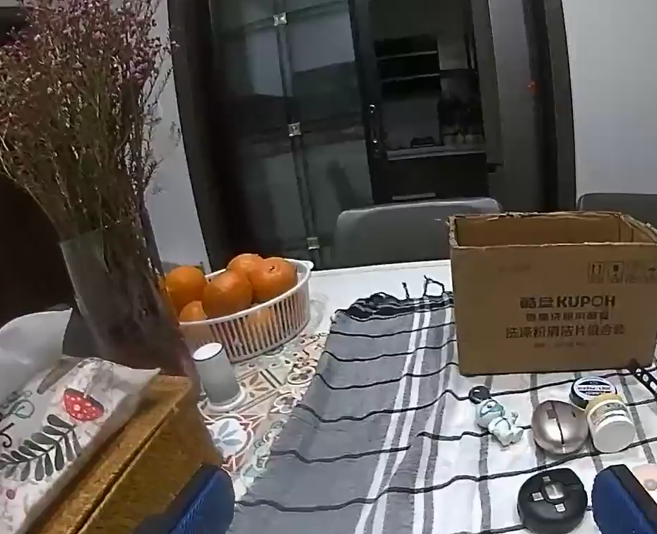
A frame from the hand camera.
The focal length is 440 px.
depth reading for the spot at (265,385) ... 0.52 meters
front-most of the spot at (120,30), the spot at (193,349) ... the spot at (120,30)
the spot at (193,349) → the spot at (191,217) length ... 1.39 meters
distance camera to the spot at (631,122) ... 1.31 meters
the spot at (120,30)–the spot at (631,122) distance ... 1.66 meters
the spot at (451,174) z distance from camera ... 1.92 meters
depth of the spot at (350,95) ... 1.67 meters
